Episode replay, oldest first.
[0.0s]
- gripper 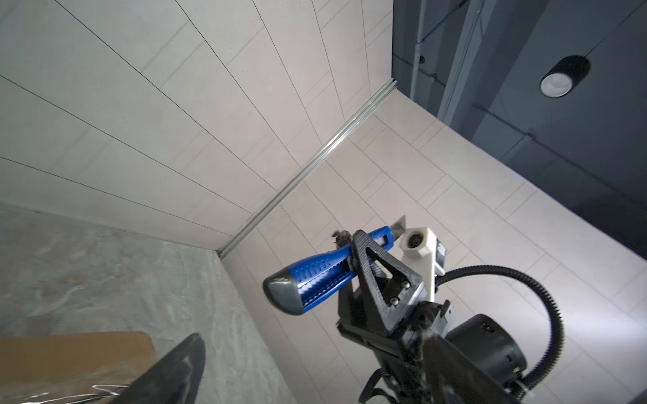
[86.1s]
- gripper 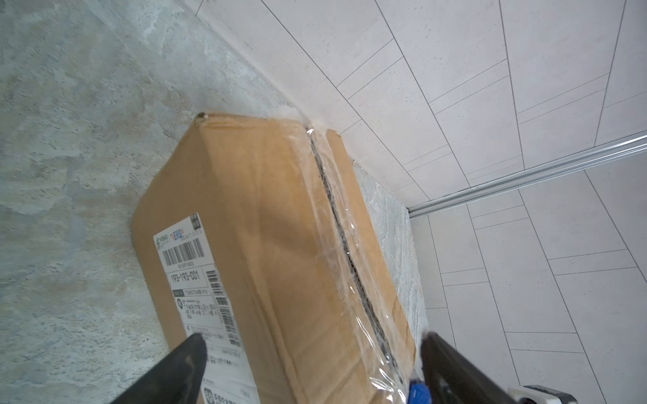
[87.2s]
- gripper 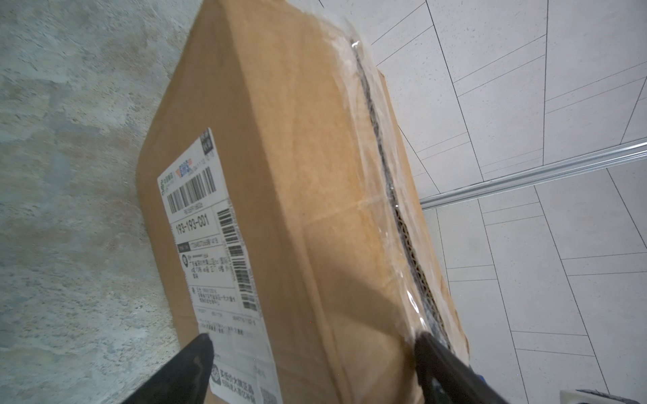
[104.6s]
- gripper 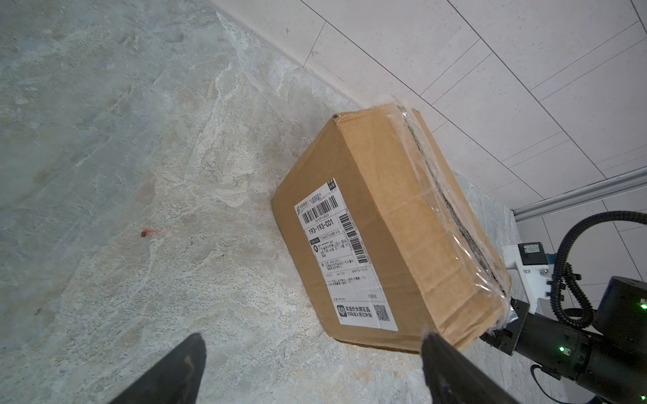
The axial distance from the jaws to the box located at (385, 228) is 81 mm.
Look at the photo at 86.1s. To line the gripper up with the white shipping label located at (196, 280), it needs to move 67 mm left.
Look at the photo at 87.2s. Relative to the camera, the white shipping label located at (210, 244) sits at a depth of 109 mm.
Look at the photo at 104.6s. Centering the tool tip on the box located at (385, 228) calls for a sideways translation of 55 mm right.
